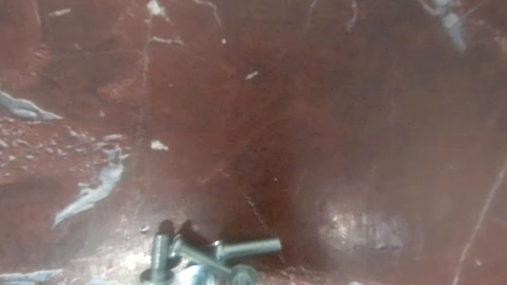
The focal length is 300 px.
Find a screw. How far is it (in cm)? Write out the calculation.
Pixel: (227, 251)
Edge pixels: (214, 252), (281, 244)
Apparent span = sqrt((281 - 214)^2 + (252 - 244)^2) = 67 px
Real span ≈ 2.3 cm
Depth = focal length * real span / apparent span = 300 * 2.3 / 67 = 10.3 cm
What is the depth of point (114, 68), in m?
0.096
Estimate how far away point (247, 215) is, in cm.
10.6
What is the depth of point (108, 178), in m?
0.103
